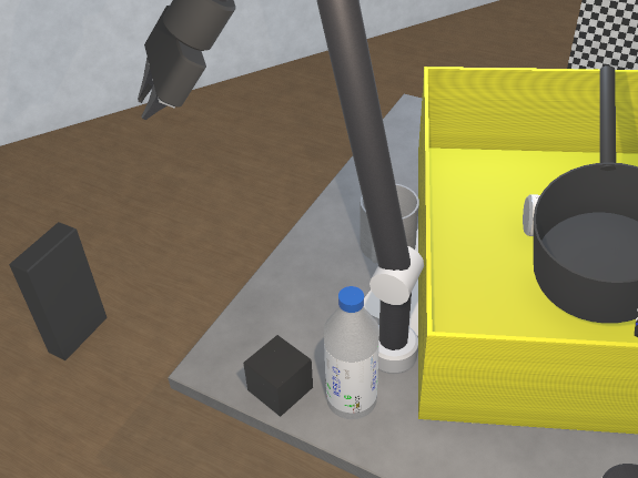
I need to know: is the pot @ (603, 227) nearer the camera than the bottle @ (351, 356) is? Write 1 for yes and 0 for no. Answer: 0
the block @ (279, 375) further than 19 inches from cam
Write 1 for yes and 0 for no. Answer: 1
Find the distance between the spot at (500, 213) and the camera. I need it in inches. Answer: 49.5
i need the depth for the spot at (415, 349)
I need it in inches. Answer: 40.1
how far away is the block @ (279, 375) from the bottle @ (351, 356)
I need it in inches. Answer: 4.6
